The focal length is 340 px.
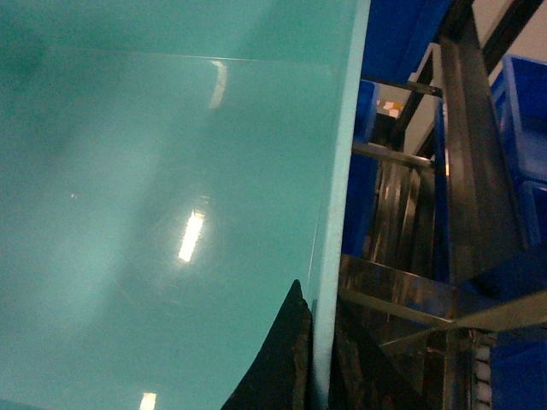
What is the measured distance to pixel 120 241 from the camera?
189 millimetres

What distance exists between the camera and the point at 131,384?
162 millimetres

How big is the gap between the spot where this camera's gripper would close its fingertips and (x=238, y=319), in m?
0.080

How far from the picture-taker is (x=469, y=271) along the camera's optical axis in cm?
35.9

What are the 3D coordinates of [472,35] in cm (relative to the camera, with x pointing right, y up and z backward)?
(36.3, 33.4, -64.4)

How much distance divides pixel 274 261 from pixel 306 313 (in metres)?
0.097

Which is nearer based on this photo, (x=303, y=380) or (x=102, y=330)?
(x=303, y=380)

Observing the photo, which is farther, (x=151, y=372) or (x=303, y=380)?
(x=151, y=372)

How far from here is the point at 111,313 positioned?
0.575 ft

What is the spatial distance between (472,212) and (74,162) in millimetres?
415

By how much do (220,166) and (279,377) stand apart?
15.0cm

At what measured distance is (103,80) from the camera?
0.748 ft

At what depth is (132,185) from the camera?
0.200 metres

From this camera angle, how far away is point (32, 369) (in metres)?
0.169

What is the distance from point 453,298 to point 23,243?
0.360 metres

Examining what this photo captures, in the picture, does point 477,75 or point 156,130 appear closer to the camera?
point 156,130

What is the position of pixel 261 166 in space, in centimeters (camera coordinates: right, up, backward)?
(-1.0, 2.6, -19.7)

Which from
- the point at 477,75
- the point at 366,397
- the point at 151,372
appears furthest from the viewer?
the point at 477,75

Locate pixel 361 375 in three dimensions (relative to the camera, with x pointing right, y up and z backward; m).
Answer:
(0.016, -0.032, -0.066)

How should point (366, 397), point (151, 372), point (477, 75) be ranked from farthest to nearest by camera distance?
point (477, 75) > point (151, 372) > point (366, 397)

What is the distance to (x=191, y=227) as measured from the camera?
0.188 metres

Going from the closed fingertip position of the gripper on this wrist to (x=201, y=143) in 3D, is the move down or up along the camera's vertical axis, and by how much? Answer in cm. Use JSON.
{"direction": "up", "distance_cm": 6.4}

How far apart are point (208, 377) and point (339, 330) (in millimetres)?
109

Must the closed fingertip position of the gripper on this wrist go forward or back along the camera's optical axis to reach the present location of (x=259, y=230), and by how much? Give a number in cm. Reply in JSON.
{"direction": "forward", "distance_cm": 8.3}

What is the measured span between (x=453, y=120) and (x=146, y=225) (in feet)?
1.763

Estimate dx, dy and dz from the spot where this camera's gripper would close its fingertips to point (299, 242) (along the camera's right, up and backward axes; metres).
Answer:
(0.001, 0.007, -0.079)

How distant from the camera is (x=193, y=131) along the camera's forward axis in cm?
20.8
